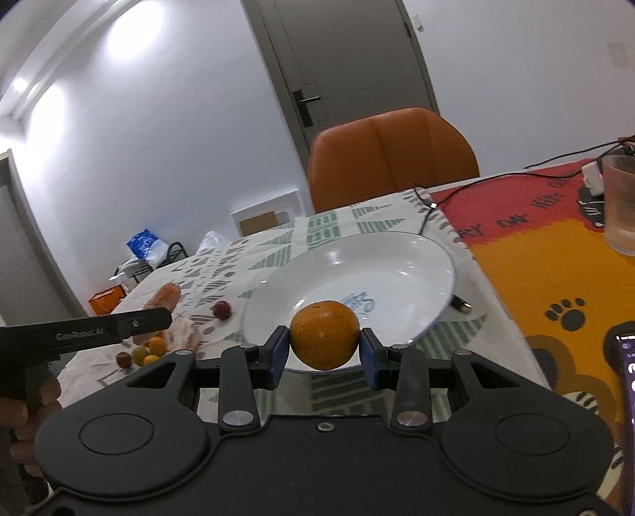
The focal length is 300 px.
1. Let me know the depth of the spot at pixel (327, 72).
147.2 centimeters
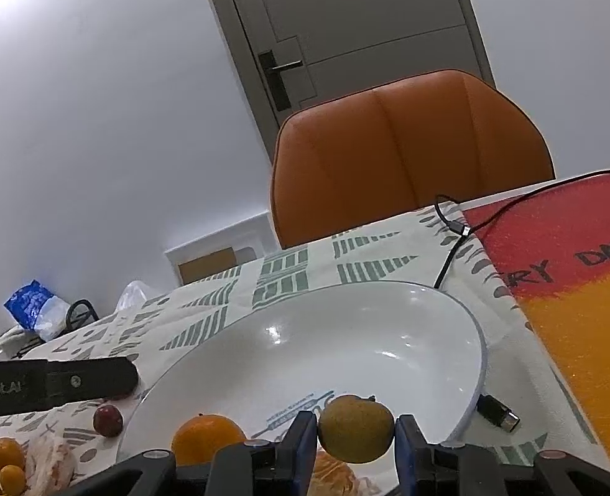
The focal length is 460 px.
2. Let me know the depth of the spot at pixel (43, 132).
175.8 centimeters
